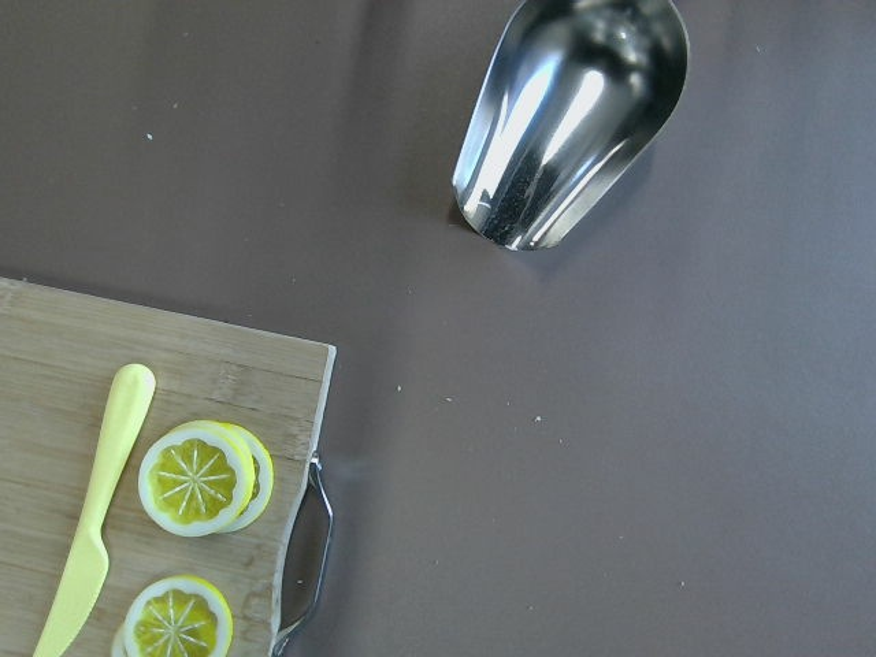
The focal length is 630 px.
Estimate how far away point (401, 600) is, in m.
0.36
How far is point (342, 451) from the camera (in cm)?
36.0
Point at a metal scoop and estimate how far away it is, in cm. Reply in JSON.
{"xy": [585, 74], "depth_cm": 33.8}
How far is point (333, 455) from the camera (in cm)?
36.0
